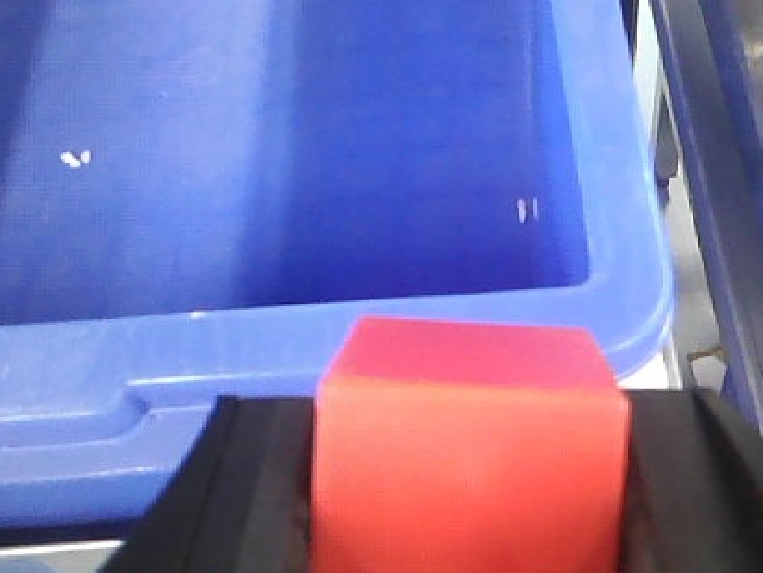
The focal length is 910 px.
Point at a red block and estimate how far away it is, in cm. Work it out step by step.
Pixel: (467, 479)
Opposite edges: (311, 498), (622, 507)
Size in the image = √((622 - 311)² + (507 - 498)²) = 311 px
True size ≈ 3.2 cm
Distance from the camera = focal length × true size / size in the image = 910 × 3.2 / 311 = 9.4 cm
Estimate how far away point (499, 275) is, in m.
0.387
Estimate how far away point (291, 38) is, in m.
0.468
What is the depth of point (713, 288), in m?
0.439
